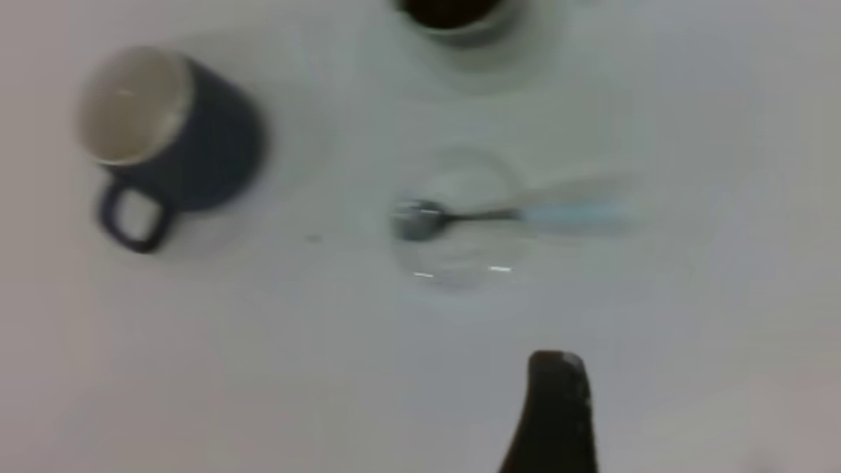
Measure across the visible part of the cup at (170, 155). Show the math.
Actual size ≈ 10.7 cm
Edges: (106, 62), (207, 208)
Size in pixels = √((207 − 106)² + (208 − 62)²) = 178 px
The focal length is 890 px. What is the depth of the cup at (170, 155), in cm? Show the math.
Depth = focal length × actual size / size in pixels = 890 × 10.7 / 178 = 53.5 cm
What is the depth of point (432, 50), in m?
0.585
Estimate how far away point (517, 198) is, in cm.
53.3
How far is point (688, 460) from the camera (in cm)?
45.6
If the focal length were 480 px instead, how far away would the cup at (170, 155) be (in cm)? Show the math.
Depth = focal length × actual size / size in pixels = 480 × 10.7 / 178 = 28.9 cm
